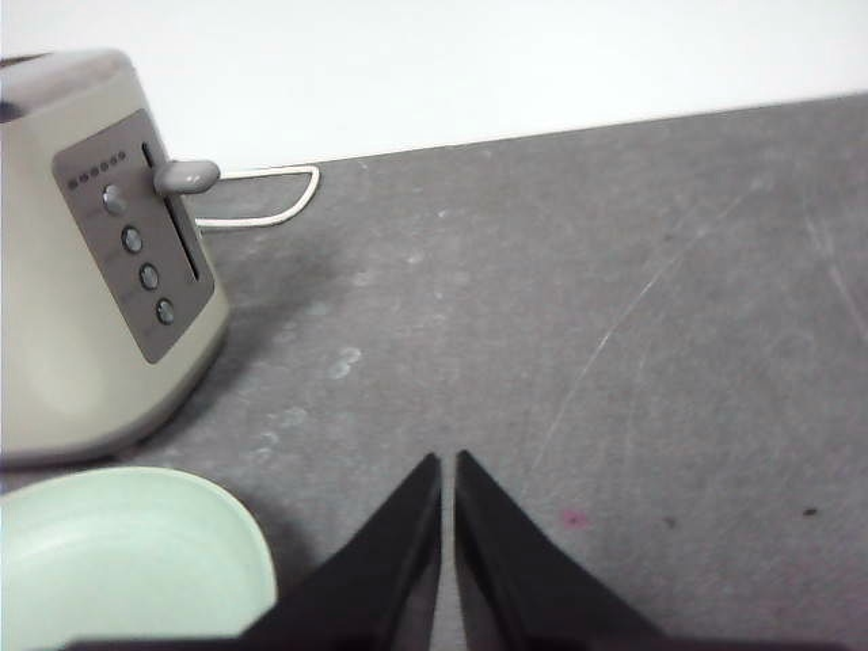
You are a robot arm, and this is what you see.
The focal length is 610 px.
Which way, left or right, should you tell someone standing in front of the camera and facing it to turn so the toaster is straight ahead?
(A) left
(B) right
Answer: B
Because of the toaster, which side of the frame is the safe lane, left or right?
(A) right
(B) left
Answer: A
